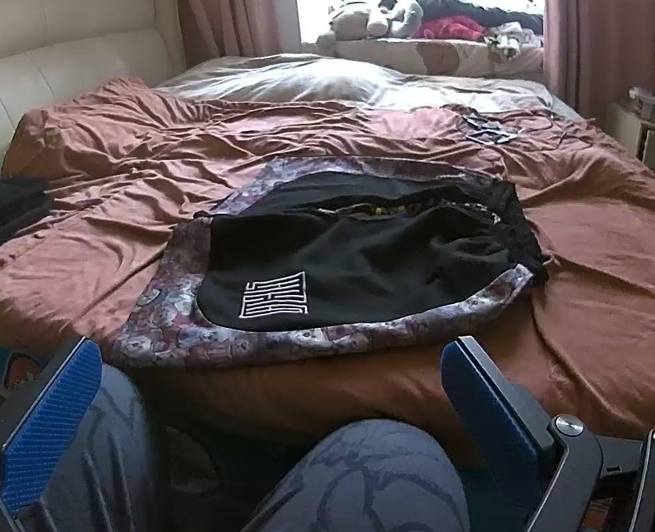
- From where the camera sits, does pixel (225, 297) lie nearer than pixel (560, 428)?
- no
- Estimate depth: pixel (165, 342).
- 32.7 centimeters
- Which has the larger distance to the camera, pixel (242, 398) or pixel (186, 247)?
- pixel (186, 247)
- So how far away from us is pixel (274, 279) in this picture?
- 39.6 centimeters
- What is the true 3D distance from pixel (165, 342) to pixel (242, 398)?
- 8.0 centimeters
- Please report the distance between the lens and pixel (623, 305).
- 35.9 centimeters
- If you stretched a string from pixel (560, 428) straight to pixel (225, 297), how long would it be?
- 33.9 centimeters
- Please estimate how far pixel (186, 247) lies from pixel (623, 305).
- 48.5 centimeters
